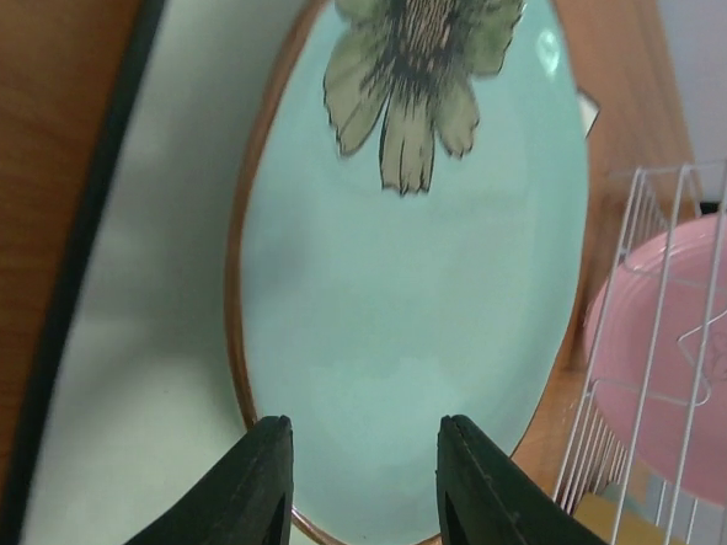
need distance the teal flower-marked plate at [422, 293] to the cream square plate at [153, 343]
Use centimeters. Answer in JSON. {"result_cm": 8.8}
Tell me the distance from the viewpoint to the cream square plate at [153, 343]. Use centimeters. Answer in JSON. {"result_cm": 10.9}
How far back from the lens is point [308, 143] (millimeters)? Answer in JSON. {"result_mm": 110}
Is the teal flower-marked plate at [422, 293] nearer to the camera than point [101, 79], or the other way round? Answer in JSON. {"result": "point [101, 79]"}
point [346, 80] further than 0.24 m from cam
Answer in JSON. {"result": false}
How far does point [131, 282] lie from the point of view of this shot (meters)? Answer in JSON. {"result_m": 0.104}
